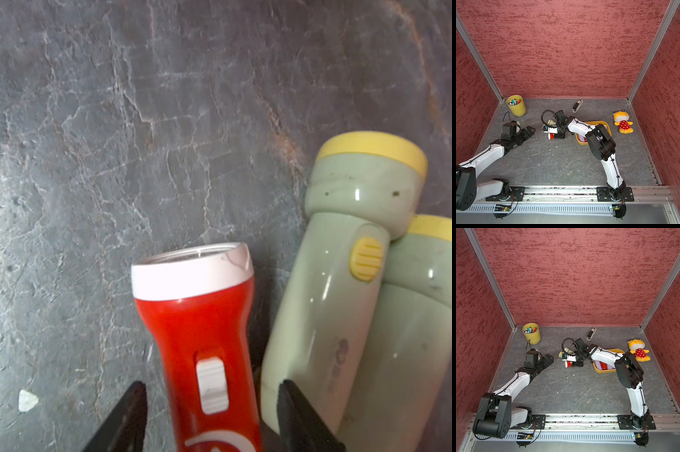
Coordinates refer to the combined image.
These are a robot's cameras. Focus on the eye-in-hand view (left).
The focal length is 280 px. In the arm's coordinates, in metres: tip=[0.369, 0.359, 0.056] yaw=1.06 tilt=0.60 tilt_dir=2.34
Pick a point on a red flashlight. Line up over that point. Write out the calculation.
Red flashlight: pixel (198, 331)
Going straight down, the gripper lands at: (206, 394)
Offset right in the picture ~ -0.004 m
Offset up in the picture ~ 0.022 m
Picture right, in the arm's axes = (cos(yaw), sin(yaw)) = (cos(1.06), sin(1.06)) = (0.489, 0.872)
Picture up, in the arm's axes = (-sin(yaw), cos(yaw)) = (-0.872, 0.489)
Move = offset right * picture right + offset up * picture up = -0.004 * (0.489, 0.872) + 0.022 * (-0.872, 0.489) = (-0.021, 0.007) m
New position = tip + move = (0.369, 0.359) + (-0.021, 0.007) = (0.348, 0.366) m
Distance to move = sqrt((-0.021)**2 + 0.007**2) = 0.022 m
Lined up before the move (within 0.02 m)? 0.022 >= 0.02, so no
